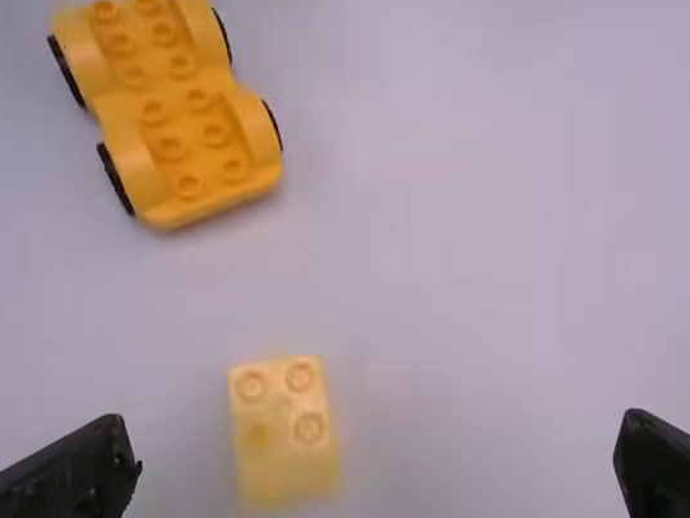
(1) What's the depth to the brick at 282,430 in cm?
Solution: 15.7
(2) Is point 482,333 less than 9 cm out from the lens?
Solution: No.
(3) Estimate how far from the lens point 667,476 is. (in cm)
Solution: 7.6
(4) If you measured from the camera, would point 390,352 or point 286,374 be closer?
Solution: point 286,374
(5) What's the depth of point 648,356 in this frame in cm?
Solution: 21.4
